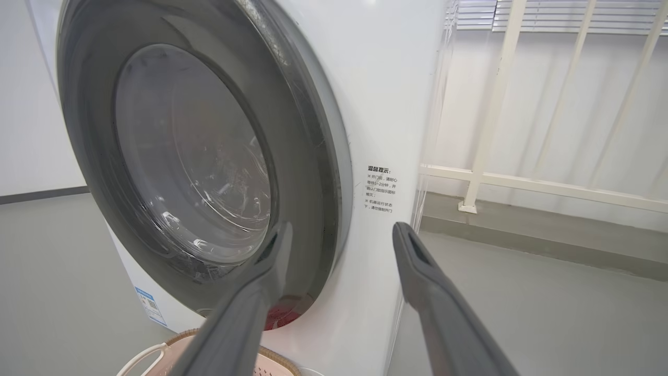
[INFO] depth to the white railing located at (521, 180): 38 inches
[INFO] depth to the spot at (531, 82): 35 inches
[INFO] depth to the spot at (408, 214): 10 inches
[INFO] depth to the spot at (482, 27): 34 inches
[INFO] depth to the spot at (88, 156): 15 inches
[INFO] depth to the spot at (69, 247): 36 inches
